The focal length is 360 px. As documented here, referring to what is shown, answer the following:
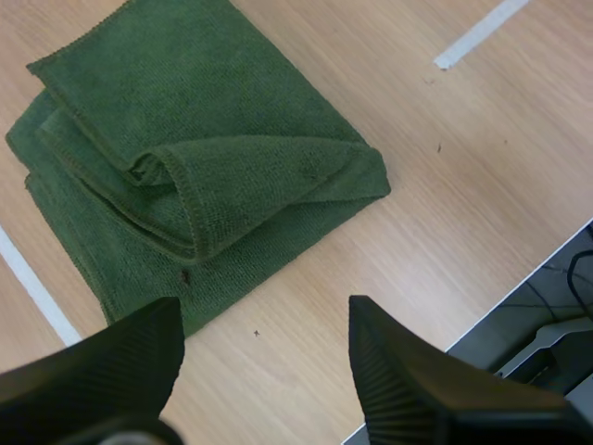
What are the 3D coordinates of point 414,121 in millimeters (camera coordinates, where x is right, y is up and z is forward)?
(79, 70, 254)

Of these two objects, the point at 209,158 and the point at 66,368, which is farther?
the point at 209,158

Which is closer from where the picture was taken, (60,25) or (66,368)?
(66,368)

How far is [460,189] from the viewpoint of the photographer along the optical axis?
0.806ft

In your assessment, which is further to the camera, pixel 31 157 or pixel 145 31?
pixel 31 157

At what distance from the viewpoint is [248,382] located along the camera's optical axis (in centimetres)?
24.2

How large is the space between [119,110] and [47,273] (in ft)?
0.44

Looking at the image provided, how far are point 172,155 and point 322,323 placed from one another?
0.476 ft

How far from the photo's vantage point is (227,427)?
23.9cm

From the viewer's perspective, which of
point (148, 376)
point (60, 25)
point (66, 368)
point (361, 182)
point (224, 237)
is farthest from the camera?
point (60, 25)

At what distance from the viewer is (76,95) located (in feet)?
0.74

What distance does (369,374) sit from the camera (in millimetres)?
91

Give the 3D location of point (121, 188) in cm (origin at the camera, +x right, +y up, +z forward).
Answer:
(-11.8, 2.1, 23.3)

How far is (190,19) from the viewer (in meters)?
0.23

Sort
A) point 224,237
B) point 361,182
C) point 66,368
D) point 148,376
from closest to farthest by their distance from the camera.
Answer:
point 66,368, point 148,376, point 224,237, point 361,182

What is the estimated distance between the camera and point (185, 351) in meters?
0.25

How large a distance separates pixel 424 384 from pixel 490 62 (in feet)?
0.87

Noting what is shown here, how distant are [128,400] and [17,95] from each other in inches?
12.25

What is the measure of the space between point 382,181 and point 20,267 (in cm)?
27.2

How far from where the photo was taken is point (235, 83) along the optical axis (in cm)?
23.5

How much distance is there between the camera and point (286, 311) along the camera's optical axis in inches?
9.67

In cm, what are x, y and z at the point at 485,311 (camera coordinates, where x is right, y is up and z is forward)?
(11.9, -5.9, 23.4)

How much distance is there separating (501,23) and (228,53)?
197mm
